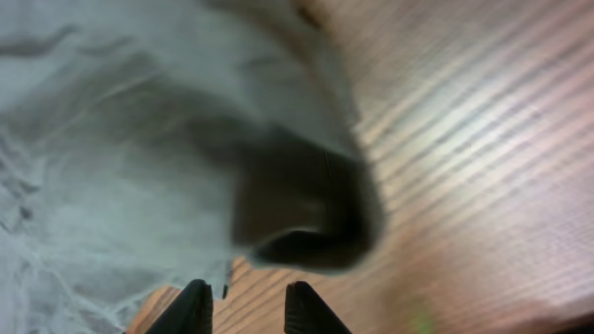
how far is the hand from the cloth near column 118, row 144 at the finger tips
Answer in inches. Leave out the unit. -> 6.3
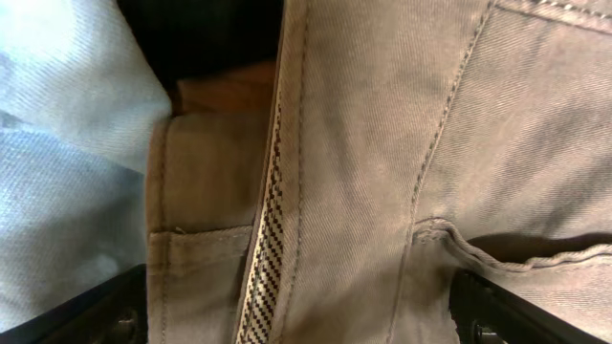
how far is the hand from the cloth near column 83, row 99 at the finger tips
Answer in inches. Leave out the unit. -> 2.9
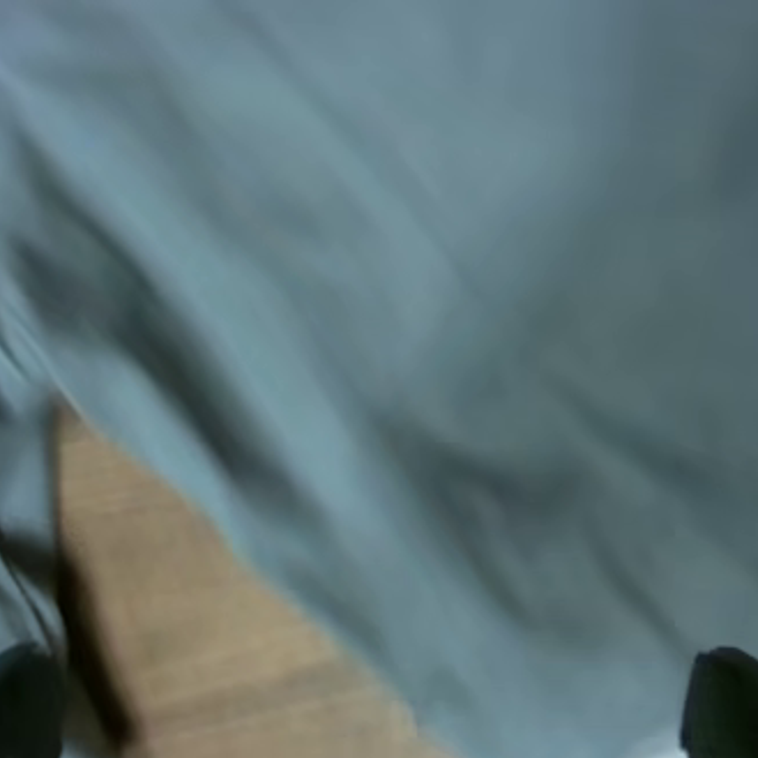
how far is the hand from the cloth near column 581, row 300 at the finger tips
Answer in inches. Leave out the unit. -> 4.9
